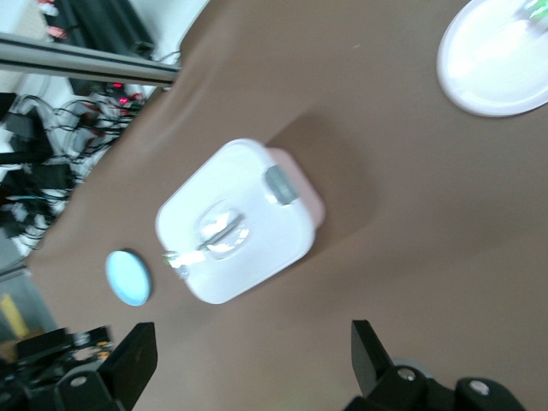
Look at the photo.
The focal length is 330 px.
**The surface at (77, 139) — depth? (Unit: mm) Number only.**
951

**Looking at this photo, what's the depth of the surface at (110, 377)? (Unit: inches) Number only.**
4.4

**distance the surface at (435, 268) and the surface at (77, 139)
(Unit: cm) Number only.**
98.4

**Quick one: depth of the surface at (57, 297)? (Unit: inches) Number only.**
50.9

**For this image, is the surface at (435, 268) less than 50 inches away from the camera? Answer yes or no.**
yes

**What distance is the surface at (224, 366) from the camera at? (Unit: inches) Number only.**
36.6

